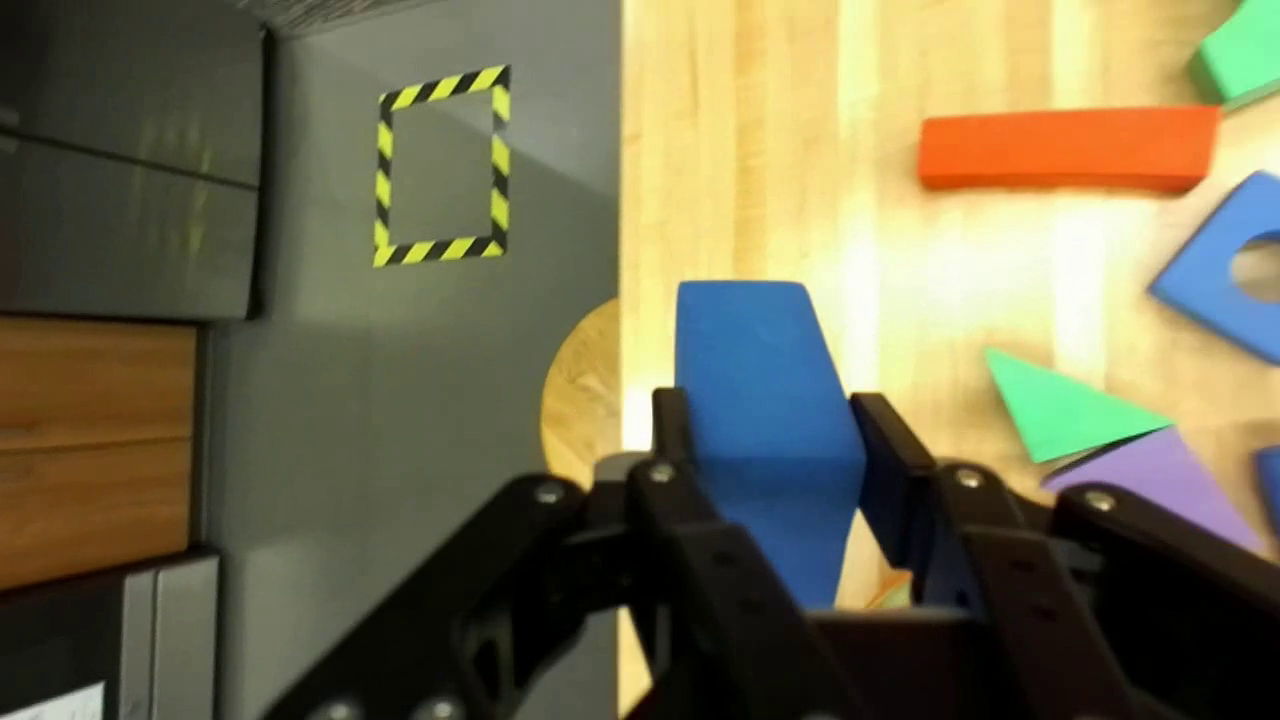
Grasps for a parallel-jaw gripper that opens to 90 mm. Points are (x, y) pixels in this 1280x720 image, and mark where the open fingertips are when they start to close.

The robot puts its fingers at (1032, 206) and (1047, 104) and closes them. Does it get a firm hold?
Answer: Yes

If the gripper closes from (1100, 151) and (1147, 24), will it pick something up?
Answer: No

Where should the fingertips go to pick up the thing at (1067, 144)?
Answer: [[1049, 203], [1061, 106]]

